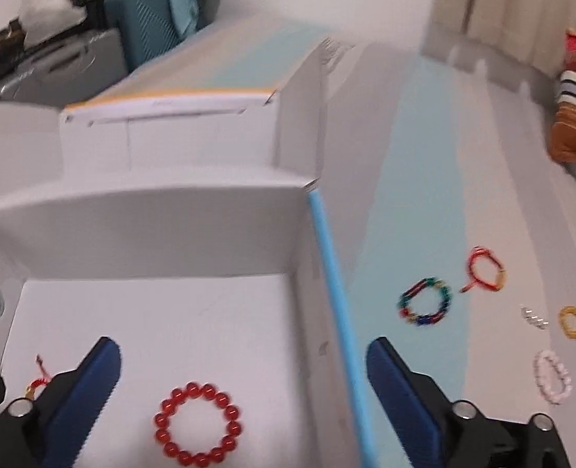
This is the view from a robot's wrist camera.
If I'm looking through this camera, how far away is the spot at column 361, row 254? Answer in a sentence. In camera coordinates, the spot at column 361, row 254 has a depth of 367 mm.
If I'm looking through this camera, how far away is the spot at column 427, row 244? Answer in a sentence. In camera coordinates, the spot at column 427, row 244 has a depth of 391 mm.
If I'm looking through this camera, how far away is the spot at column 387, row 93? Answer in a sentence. In camera coordinates, the spot at column 387, row 93 has a depth of 733 mm.
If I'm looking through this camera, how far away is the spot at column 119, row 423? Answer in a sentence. In camera coordinates, the spot at column 119, row 423 has a depth of 212 mm.
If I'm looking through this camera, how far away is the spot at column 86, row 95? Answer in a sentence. In camera coordinates, the spot at column 86, row 95 has a depth of 714 mm.
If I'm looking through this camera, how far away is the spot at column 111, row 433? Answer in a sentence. In camera coordinates, the spot at column 111, row 433 has a depth of 204 mm.
